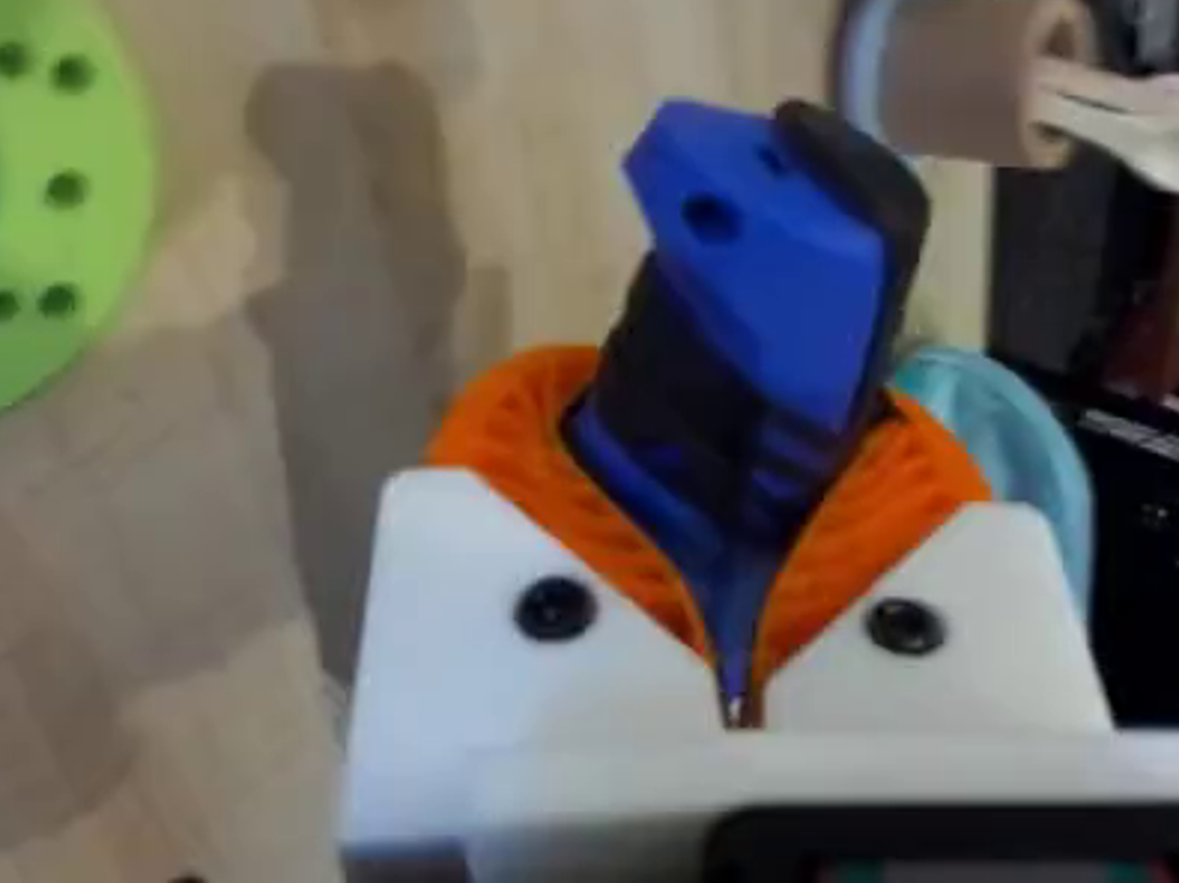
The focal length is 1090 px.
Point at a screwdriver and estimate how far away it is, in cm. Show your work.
Position in the image: (750, 347)
Edges: (602, 369), (863, 435)
Size in the image = sqrt((863 - 602)**2 + (435 - 369)**2) = 269 px
Physical size ~ 4.1 cm
Distance = focal length * physical size / size in the image = 1090 * 4.1 / 269 = 16.6 cm
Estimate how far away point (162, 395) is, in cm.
21.8
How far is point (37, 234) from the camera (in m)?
0.173
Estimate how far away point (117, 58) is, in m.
0.177
